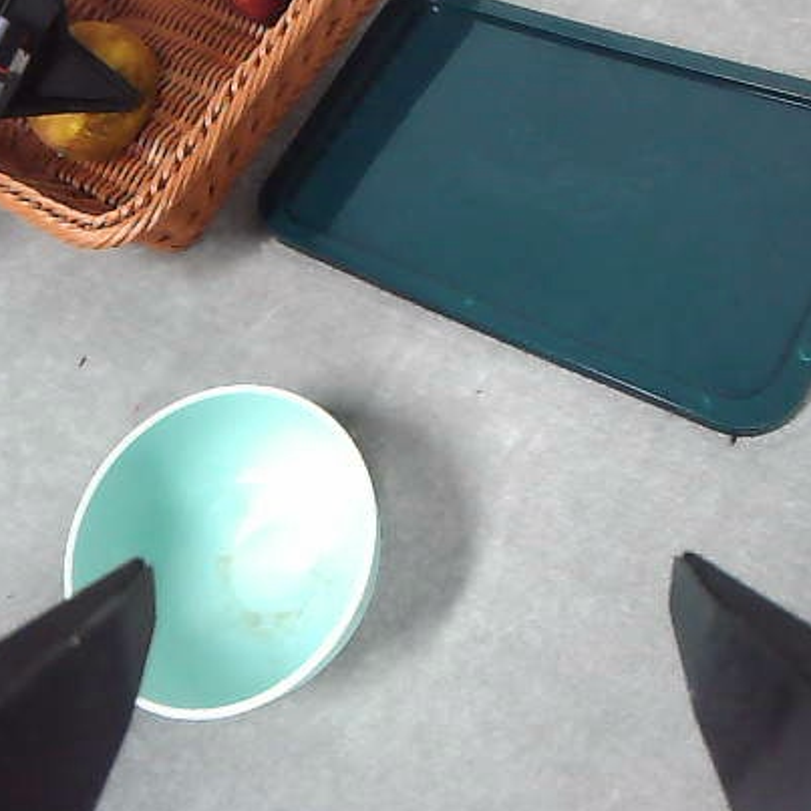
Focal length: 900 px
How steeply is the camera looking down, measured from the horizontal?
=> 64 degrees.
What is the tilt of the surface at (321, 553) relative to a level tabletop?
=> 2 degrees.
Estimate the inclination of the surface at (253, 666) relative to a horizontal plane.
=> 61 degrees.
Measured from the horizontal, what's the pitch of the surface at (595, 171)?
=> 0 degrees.
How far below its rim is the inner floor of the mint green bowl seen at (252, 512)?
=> 2.3 inches.
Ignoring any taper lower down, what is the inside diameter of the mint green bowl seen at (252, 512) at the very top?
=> 4.5 inches.
